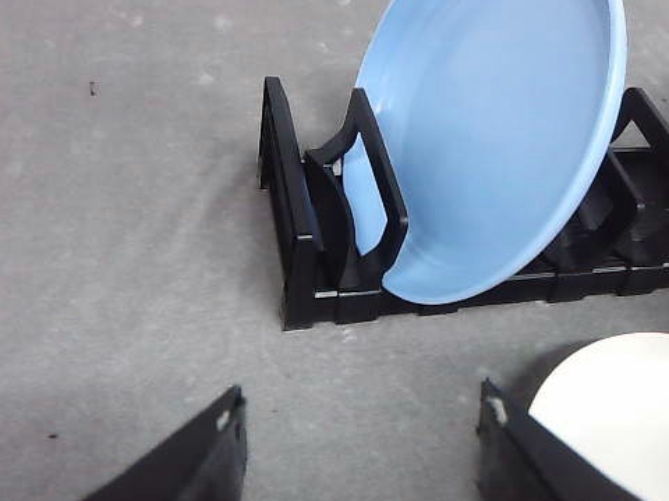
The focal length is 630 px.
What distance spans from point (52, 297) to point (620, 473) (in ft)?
1.006

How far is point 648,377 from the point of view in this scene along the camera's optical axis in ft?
1.125

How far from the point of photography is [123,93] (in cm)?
44.2

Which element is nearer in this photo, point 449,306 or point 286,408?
point 286,408

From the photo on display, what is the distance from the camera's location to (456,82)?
353 mm

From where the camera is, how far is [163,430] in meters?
0.305

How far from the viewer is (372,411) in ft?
1.067

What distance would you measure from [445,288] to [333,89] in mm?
226

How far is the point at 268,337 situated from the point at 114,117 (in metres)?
0.193

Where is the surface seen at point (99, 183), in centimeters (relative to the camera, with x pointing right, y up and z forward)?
(-14.1, 4.1, 39.1)

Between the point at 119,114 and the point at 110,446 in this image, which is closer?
the point at 110,446

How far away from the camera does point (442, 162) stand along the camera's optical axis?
1.167 feet

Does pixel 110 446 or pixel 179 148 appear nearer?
pixel 110 446

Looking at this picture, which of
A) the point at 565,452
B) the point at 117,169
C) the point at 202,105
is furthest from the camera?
the point at 202,105

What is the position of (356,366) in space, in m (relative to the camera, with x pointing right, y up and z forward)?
(0.012, -0.063, 0.340)

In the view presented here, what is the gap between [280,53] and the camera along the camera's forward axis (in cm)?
49.7

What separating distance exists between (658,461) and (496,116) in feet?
0.652

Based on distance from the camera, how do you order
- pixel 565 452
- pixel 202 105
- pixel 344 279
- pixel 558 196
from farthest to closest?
pixel 202 105 > pixel 344 279 > pixel 558 196 > pixel 565 452

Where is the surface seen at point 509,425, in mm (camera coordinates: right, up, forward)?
(30, -30, 106)

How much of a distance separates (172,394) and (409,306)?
0.444 ft

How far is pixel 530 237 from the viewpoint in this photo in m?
0.272

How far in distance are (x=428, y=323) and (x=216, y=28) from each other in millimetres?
298

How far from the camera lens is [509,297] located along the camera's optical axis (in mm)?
374
